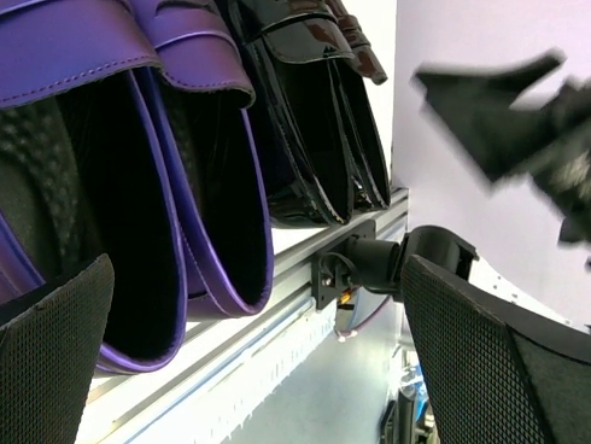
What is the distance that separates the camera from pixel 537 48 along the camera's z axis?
0.750 meters

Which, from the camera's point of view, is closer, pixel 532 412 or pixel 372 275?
pixel 532 412

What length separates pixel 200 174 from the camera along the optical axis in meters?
0.290

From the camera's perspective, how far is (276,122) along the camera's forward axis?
307mm

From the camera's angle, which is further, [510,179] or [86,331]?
[510,179]

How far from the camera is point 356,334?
0.675 m

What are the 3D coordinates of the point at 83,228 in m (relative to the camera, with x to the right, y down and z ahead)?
(-0.100, 0.003, 0.218)

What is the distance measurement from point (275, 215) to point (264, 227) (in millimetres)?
83

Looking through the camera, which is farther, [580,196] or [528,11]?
[528,11]

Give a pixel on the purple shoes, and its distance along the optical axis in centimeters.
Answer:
[36,94], 13.8 centimeters

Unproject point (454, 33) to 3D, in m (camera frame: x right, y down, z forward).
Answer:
(0.264, -0.316, 0.794)

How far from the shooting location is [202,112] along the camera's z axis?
0.283 m

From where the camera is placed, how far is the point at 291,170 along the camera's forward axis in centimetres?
31.8

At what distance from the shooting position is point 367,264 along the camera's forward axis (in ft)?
1.958

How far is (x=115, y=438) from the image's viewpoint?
0.981 feet

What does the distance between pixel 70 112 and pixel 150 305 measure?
0.305ft

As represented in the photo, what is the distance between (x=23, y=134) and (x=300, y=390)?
1.452 feet

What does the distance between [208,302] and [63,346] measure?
0.395 ft
